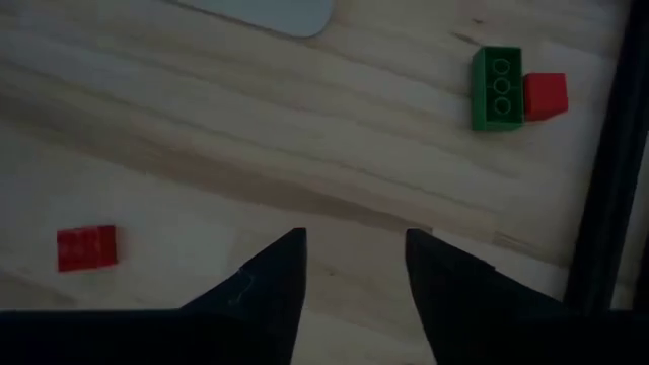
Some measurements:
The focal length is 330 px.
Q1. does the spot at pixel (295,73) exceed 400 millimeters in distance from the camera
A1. No

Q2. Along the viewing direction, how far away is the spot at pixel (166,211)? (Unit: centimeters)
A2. It's 26.7 centimeters away.

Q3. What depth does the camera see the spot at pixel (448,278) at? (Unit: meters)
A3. 0.076 meters.

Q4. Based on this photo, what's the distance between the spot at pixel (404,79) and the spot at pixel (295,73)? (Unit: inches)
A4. It comes to 3.7 inches.

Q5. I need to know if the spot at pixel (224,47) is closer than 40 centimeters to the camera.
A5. Yes

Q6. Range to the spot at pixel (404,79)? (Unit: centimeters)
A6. The spot at pixel (404,79) sits about 28.1 centimeters away.

